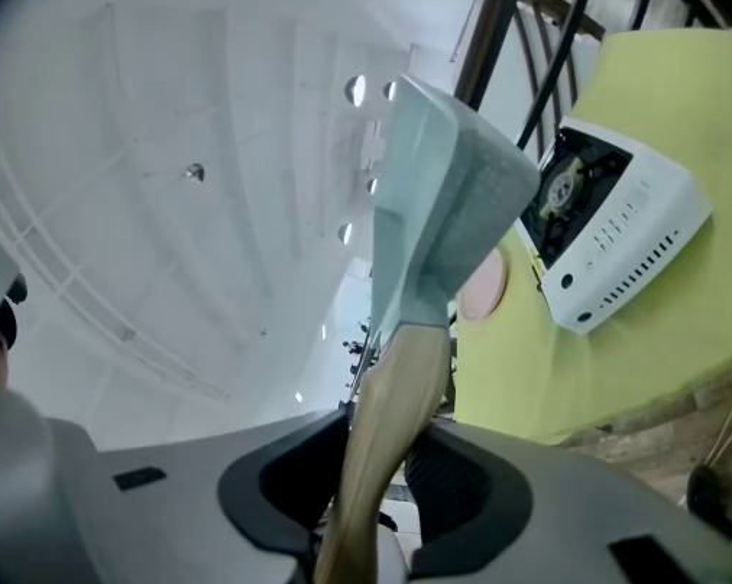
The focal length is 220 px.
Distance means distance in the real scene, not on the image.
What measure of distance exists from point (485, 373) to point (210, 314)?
167.19 inches

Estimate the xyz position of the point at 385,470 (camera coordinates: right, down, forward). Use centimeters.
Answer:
(0.8, 7.6, 7.6)

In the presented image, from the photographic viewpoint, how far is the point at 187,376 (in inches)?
114.83

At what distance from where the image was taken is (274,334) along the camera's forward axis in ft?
16.516

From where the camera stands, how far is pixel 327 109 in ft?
14.862

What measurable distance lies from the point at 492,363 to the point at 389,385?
610 millimetres

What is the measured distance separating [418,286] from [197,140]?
145.97 inches

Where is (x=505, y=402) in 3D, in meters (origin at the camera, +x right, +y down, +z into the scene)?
(0.348, 0.274, 0.446)

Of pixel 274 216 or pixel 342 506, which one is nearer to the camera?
pixel 342 506

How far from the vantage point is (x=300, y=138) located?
4257 mm

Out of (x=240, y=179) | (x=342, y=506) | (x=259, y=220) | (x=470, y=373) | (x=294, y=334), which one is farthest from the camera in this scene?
(x=294, y=334)

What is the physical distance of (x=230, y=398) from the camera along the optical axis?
411.3 cm

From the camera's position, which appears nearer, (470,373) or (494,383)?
(494,383)

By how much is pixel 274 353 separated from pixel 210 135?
175.88 inches

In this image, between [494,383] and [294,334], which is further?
[294,334]

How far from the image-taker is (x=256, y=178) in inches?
143.69

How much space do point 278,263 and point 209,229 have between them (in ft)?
7.524

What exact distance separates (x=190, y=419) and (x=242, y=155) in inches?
185.70

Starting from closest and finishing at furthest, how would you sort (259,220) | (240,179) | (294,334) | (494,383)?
(494,383)
(240,179)
(259,220)
(294,334)

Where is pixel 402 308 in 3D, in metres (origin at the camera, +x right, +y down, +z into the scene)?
(0.015, 0.007, 0.088)

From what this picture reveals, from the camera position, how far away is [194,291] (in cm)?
298.3

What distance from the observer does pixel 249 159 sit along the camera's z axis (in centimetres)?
328.5

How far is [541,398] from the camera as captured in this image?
0.341 metres
